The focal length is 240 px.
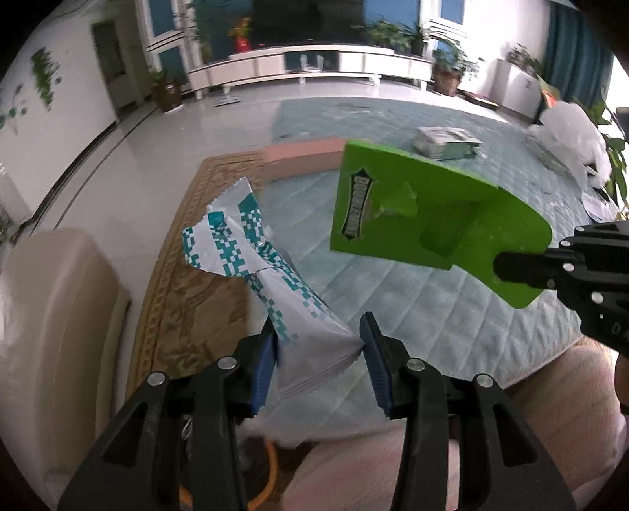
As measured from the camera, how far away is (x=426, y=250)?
12.9 cm

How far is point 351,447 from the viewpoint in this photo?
147mm

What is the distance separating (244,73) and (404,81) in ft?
6.05

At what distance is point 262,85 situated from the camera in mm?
2134

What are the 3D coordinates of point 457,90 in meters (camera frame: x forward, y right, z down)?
(2.138, 1.832, -2.207)

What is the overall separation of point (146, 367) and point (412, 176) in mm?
851

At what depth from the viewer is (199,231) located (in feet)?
0.37

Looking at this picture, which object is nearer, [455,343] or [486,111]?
[455,343]

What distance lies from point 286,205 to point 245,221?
0.549ft

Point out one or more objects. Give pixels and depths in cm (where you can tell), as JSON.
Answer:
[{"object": "white plastic bag", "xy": [570, 133]}, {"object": "quilted mat", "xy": [413, 299], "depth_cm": 21.3}]

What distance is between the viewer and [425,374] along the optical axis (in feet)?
0.22

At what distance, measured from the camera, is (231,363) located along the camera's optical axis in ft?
0.24

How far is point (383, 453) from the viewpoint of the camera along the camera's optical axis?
13.7 cm

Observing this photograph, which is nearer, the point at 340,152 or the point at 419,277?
the point at 419,277

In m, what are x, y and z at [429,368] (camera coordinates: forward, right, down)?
(0.071, 0.039, 0.037)

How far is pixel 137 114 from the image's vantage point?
2341mm

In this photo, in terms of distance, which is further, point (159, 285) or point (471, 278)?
point (159, 285)

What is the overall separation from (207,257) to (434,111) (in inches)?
26.74
